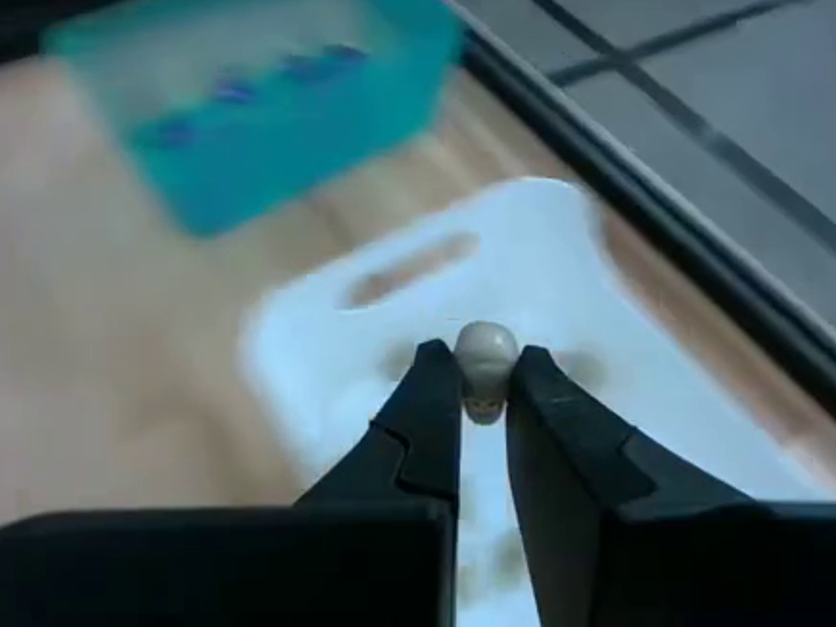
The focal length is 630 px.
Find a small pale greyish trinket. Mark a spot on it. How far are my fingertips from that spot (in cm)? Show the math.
Where the fingertips would meet: pixel (504, 387), depth ≈ 10.9 cm
Small pale greyish trinket: pixel (486, 348), depth ≈ 9.9 cm
Ahead = object depth - fingertip depth = 9.9 - 10.9 = -1.0 cm
Right of the fingertips ≈ -0.4 cm
Down from the fingertips ≈ -0.8 cm
Straight-line distance = √(ahead² + right² + down²) = √((-1.0)² + (-0.4)² + (-0.8)²) = 1.3 cm
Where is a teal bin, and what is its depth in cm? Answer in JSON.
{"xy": [259, 73], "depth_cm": 40.5}
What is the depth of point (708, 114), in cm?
177.6
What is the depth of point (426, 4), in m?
0.35
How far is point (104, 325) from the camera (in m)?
0.29
